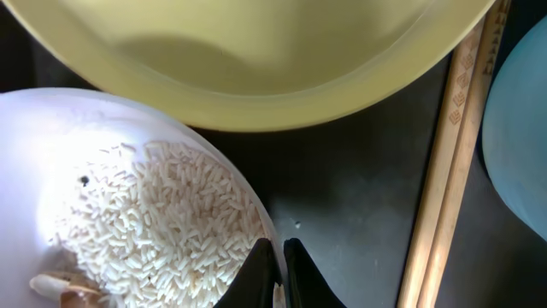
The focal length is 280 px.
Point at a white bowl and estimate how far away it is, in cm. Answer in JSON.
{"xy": [52, 154], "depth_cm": 10.1}
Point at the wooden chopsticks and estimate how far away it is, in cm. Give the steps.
Location: (444, 171)
Endpoints: (431, 148), (472, 158)
Size in the image = √((472 − 431)² + (158 − 148)²) = 42 px
Real size ≈ 1.8 cm
Depth = focal length × real size ÷ size in the image = 280 × 1.8 ÷ 42 = 12.0 cm
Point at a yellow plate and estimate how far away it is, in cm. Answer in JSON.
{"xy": [256, 51], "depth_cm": 10.5}
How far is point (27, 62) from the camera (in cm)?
10.8
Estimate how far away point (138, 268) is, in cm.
11.0
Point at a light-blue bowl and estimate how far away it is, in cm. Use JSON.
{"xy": [521, 146], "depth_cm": 8.9}
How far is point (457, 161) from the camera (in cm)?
11.5
